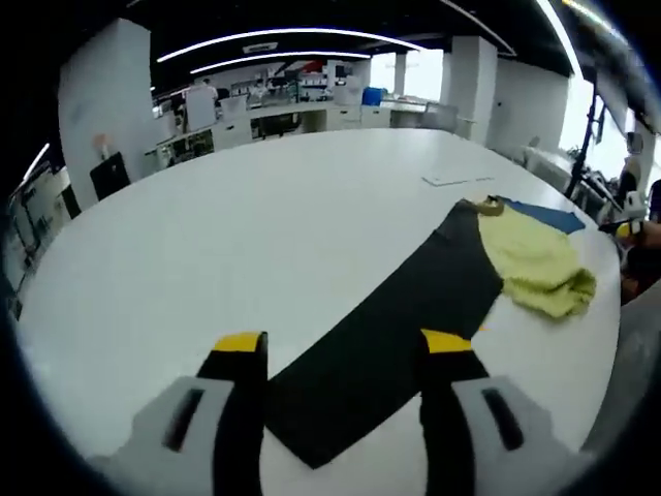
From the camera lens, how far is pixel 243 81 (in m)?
4.310

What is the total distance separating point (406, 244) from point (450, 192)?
9.24 inches

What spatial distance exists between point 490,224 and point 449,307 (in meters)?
0.226

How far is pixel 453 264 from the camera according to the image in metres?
0.264

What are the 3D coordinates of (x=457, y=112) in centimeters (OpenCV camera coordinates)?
(150.8, -168.5, 215.2)

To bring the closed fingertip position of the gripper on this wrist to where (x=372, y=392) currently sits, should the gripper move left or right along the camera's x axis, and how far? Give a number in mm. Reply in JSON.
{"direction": "right", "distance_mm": 30}

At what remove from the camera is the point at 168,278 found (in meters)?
0.240

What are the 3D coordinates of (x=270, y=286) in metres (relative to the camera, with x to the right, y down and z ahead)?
(-0.082, 0.051, 0.242)

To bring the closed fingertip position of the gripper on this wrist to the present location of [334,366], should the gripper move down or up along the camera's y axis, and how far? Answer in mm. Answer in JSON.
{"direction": "down", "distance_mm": 58}

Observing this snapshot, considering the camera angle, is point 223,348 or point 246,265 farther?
point 246,265

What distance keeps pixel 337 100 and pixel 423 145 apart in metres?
1.977

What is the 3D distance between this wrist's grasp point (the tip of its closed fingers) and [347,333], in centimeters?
8.2

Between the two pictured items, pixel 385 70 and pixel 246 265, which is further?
pixel 385 70

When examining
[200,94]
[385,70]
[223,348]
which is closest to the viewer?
[223,348]

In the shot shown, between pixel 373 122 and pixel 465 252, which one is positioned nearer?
pixel 465 252

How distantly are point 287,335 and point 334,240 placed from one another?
15.1cm

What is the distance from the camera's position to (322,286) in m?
0.244

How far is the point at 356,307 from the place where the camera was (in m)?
0.220

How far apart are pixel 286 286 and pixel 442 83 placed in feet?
19.749

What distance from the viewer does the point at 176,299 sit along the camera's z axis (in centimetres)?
21.6

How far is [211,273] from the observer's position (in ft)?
0.833

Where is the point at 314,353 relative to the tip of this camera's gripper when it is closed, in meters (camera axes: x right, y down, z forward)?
(-0.021, 0.051, 0.056)

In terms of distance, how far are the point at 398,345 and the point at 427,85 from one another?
6416 mm

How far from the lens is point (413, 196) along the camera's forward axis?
412 millimetres

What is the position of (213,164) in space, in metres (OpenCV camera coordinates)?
(-0.422, -0.258, 0.603)

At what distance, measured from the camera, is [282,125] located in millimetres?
2766

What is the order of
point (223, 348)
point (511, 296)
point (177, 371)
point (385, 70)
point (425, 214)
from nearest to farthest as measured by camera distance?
point (223, 348) < point (177, 371) < point (511, 296) < point (425, 214) < point (385, 70)
